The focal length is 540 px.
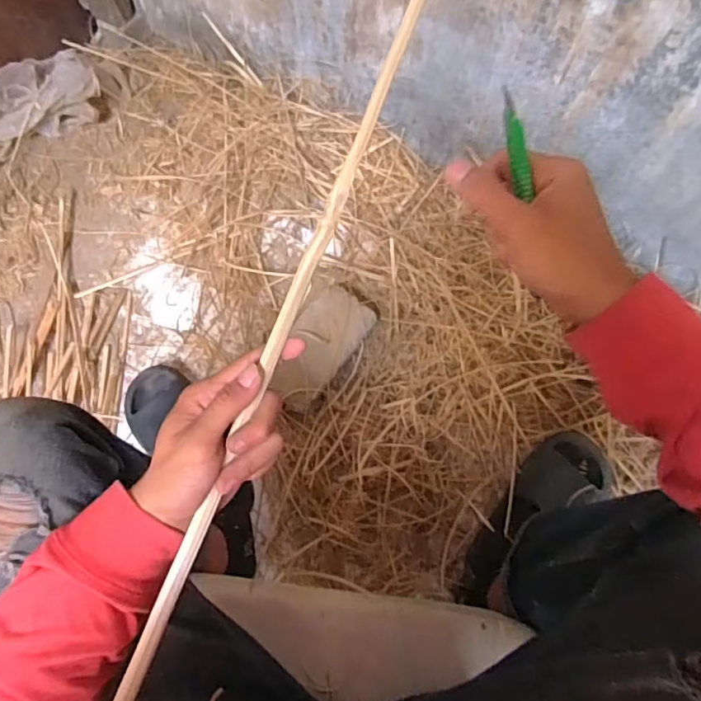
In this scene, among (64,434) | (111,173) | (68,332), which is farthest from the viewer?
(111,173)

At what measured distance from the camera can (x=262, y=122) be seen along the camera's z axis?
3.270 ft

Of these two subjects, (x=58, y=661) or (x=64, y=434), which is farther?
(x=64, y=434)

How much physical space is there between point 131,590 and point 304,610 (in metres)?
0.288

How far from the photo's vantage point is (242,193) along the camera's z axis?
0.983 m

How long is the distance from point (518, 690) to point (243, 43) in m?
1.058

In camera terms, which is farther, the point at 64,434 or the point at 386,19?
the point at 386,19

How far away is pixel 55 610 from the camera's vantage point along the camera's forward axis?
0.348 metres

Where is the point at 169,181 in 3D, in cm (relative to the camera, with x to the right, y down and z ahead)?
(-34.6, -32.0, 100.3)

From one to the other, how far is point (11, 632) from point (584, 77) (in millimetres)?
815

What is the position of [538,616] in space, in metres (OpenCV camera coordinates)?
(0.202, 0.291, 0.611)

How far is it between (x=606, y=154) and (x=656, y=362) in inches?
21.67

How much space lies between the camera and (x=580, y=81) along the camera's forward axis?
27.59 inches

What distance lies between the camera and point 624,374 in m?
0.346

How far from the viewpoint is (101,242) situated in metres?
0.985

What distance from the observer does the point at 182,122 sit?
103.0 cm

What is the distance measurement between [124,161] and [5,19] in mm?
304

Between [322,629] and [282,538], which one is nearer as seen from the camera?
[322,629]

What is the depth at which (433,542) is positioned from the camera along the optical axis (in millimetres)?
842

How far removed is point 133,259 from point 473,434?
675 millimetres

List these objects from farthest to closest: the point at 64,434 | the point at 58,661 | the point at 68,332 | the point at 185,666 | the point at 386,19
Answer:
1. the point at 68,332
2. the point at 386,19
3. the point at 185,666
4. the point at 64,434
5. the point at 58,661

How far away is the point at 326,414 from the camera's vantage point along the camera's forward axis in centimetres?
88.3

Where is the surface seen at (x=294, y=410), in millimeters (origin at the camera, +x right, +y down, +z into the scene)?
(-92, 95, 859)
